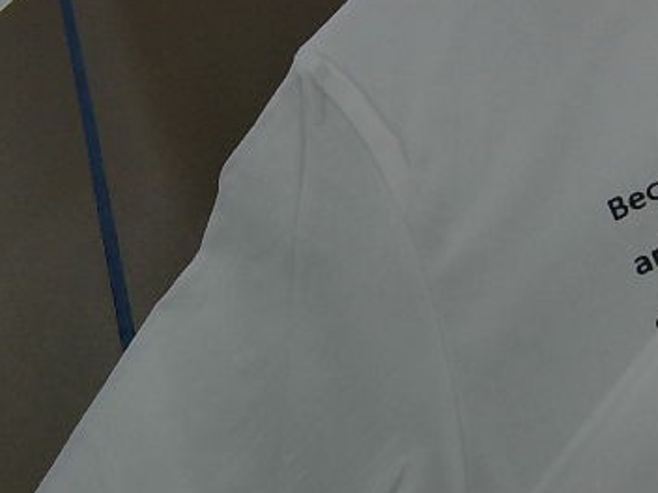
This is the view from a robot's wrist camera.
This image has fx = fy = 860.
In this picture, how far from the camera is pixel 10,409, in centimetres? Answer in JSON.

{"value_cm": 47.7}

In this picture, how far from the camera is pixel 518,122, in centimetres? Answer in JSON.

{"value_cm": 34.7}

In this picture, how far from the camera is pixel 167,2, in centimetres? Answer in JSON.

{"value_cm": 49.0}

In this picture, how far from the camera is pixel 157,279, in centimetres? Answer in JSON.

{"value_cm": 43.9}

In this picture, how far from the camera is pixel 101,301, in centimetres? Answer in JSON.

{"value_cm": 45.8}

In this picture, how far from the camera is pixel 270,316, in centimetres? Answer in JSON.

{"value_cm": 39.2}

